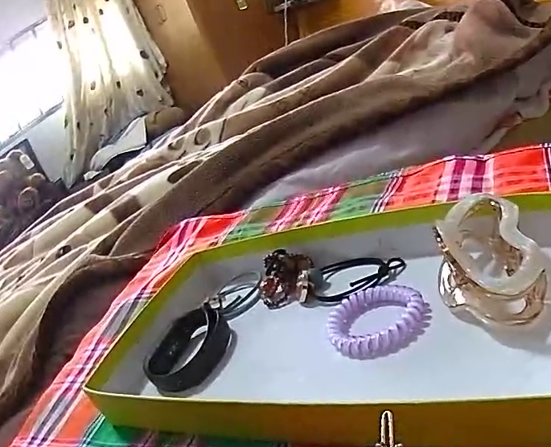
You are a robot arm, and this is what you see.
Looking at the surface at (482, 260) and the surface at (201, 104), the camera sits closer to the surface at (482, 260).
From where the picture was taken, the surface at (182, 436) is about 251 mm away.
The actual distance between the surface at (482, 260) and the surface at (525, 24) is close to 812 mm.
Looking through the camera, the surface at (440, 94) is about 679 mm away.
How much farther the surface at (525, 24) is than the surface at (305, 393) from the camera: 583 mm.
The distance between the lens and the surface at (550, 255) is 243 mm.
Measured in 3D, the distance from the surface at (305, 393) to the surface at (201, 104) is 2318 mm.
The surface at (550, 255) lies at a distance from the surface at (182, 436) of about 227 mm.
